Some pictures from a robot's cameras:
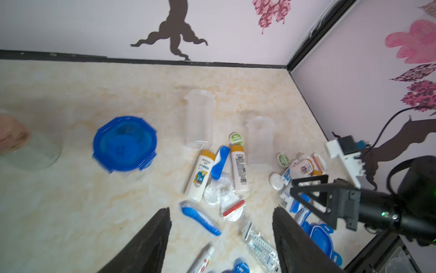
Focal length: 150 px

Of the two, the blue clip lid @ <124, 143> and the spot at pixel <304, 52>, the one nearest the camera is the blue clip lid @ <124, 143>.
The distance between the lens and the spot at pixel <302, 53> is 75.8cm.
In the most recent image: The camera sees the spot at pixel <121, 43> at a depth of 45.4cm.
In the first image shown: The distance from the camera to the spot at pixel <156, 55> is 52.6cm.
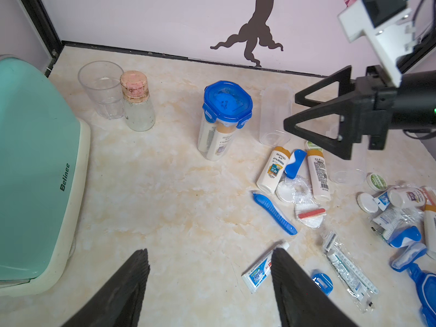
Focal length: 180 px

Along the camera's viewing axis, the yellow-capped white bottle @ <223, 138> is 34.1cm out.
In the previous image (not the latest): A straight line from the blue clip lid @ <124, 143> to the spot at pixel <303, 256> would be 25.0cm long.
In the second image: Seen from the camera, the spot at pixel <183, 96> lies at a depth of 48.6cm.
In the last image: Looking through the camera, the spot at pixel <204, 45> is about 57.4cm away.
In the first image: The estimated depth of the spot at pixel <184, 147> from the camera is 42.0cm.
